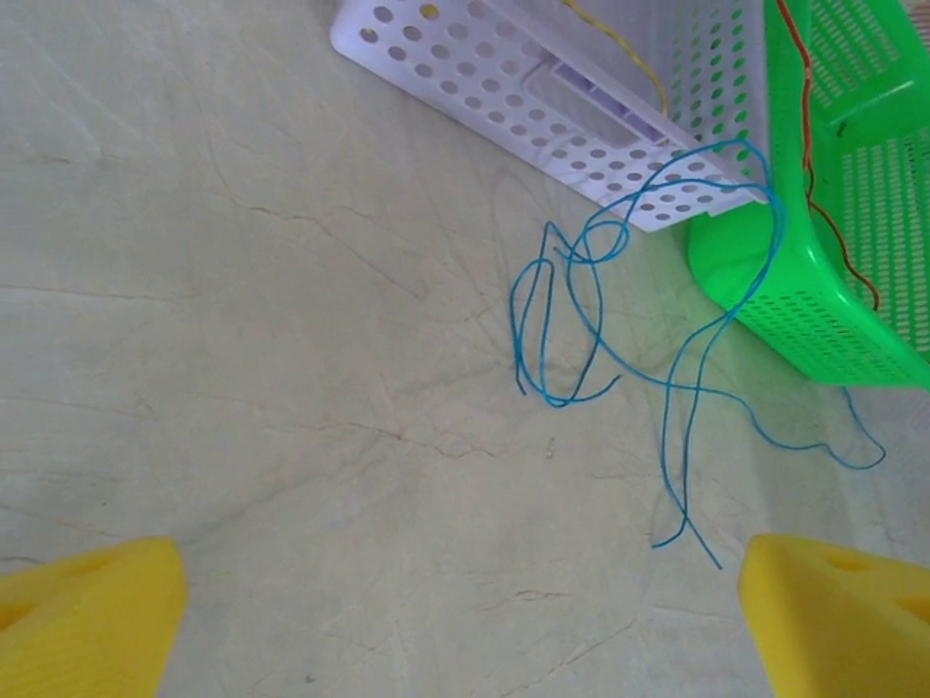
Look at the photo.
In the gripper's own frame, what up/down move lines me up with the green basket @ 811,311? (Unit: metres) 0.061 metres down
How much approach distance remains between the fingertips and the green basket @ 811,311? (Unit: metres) 0.261 metres
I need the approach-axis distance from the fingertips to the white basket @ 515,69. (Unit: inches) 8.9 inches
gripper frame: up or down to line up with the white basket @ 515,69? up
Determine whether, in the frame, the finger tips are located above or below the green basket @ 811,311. below
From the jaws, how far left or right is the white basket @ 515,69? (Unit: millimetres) 27 millimetres to the right
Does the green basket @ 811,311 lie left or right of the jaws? right
